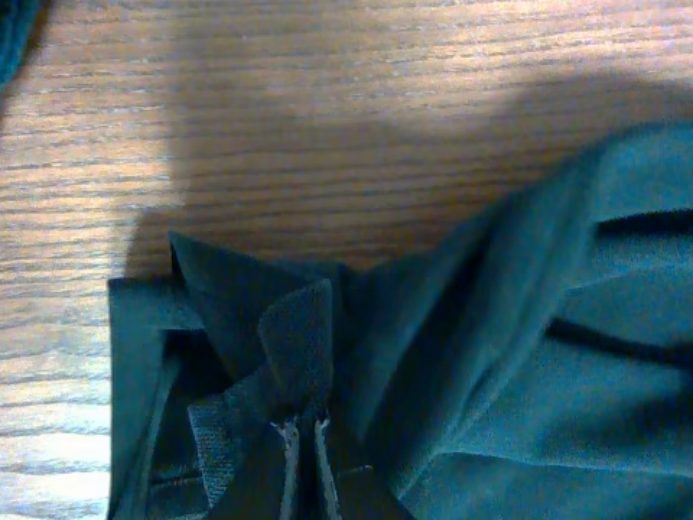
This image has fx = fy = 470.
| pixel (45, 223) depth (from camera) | 6.5 inches |
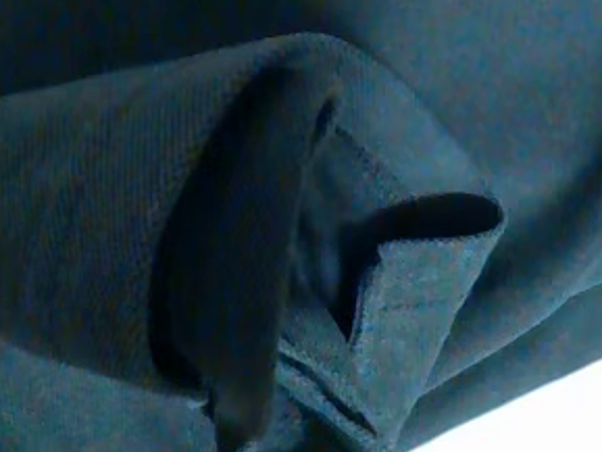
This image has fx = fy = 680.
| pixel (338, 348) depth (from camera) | 4.9 inches |
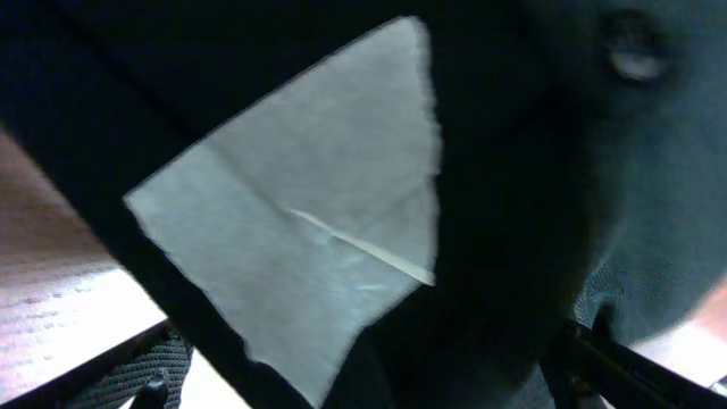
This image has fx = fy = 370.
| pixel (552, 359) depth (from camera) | 3.5 inches |
